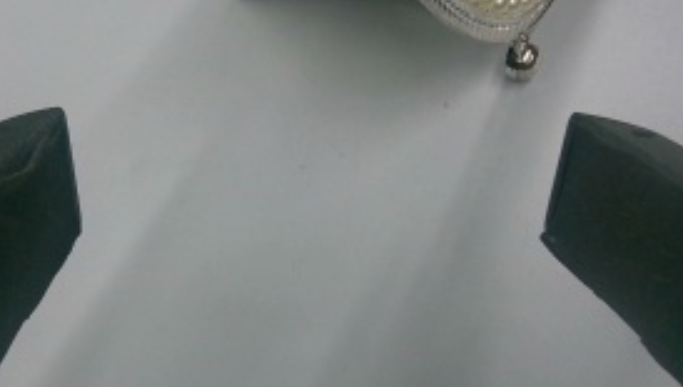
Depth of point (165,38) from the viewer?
0.221 m
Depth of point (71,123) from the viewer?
0.206 m
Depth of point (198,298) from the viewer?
0.164 m
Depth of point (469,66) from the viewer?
0.193 m
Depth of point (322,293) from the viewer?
0.160 m
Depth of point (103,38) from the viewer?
0.227 m
